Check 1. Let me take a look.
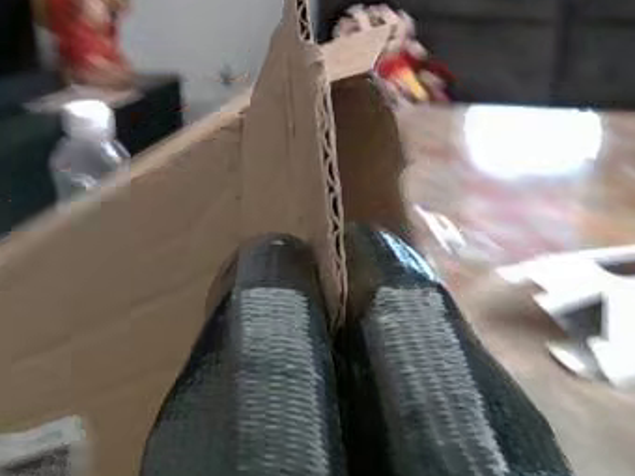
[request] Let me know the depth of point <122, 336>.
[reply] 14.4 centimetres
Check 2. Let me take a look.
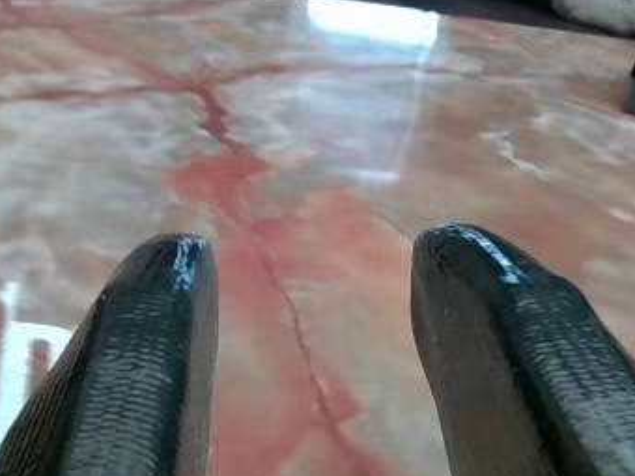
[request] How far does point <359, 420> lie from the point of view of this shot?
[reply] 24.9 centimetres
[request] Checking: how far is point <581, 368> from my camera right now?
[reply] 6.7 centimetres
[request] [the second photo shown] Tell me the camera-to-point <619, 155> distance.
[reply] 49.3 centimetres
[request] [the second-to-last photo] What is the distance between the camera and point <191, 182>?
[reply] 14.2 centimetres
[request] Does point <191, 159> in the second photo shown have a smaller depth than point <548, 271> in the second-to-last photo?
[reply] yes
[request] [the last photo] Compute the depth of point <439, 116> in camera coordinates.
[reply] 50.5 centimetres
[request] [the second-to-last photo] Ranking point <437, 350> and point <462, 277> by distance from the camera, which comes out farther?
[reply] point <462, 277>
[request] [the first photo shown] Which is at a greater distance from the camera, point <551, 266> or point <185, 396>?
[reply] point <551, 266>
